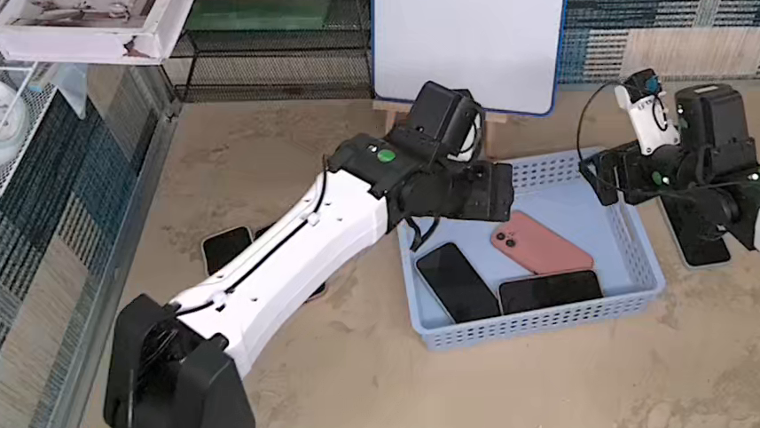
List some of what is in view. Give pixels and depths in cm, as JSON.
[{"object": "black wire rack", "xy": [307, 40], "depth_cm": 117.1}]
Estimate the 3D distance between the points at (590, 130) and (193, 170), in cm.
67.8
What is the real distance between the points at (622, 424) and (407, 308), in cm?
31.1
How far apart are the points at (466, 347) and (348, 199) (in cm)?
43.1
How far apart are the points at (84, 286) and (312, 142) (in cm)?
40.5
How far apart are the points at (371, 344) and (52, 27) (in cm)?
55.0
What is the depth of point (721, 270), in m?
0.985
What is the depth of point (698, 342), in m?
0.928
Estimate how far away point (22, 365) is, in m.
0.859
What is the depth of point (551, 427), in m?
0.859
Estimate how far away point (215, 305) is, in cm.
47.0
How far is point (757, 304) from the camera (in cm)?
95.6
